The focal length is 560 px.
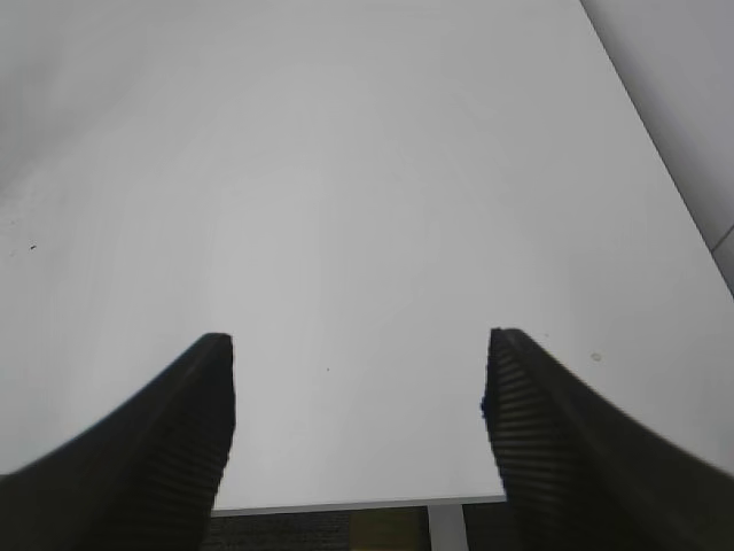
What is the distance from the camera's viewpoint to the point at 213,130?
0.51 meters

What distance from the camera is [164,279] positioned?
0.41 metres

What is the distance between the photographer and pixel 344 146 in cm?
50.7

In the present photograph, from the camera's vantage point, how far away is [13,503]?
2.51 inches

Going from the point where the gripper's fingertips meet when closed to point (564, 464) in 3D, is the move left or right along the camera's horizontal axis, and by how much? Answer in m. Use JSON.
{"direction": "right", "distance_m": 0.029}

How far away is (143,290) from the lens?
405mm

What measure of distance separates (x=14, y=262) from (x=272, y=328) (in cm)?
19.5

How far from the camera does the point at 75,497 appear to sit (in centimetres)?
6.5

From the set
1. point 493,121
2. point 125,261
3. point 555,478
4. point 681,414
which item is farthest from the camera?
point 493,121

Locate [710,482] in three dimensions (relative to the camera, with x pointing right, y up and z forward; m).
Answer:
(0.041, -0.027, 0.068)

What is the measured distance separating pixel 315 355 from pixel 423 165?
20.5 cm

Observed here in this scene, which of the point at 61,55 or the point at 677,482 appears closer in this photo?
the point at 677,482

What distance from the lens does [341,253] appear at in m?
0.43

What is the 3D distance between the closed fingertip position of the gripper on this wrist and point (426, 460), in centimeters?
24.9

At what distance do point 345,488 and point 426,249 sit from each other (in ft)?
0.62

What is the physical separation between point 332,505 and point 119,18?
534 mm

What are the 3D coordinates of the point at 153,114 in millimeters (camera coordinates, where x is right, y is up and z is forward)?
(-197, 127, 515)

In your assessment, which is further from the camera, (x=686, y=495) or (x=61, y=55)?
(x=61, y=55)

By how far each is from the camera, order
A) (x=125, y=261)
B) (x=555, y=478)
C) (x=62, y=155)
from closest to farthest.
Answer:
(x=555, y=478) < (x=125, y=261) < (x=62, y=155)

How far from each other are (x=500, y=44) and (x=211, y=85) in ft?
1.02

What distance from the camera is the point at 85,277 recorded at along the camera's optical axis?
407mm

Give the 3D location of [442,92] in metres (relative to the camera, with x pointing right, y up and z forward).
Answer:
(0.072, 0.161, 0.561)

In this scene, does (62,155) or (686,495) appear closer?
(686,495)

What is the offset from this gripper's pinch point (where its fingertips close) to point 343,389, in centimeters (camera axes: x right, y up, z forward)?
(-1.6, -6.3, 24.9)

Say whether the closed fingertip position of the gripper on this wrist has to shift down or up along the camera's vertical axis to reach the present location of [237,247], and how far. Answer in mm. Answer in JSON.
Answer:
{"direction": "up", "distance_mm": 31}

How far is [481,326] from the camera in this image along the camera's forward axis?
0.40m

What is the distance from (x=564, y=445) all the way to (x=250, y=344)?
0.32 meters
